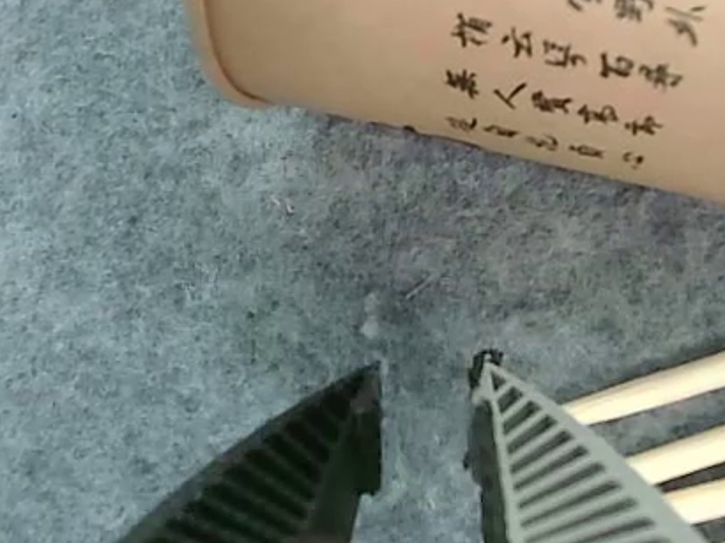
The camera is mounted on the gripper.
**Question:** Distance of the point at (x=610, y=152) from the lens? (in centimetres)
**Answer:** 11.6 centimetres.

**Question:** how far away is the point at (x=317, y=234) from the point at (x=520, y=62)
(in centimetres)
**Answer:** 7.1 centimetres.

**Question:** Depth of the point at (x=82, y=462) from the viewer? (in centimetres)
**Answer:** 17.7 centimetres.

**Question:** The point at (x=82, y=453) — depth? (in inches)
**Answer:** 7.0 inches.

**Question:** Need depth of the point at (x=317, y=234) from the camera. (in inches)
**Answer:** 6.6 inches.

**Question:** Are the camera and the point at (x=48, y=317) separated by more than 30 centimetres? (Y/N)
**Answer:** N.

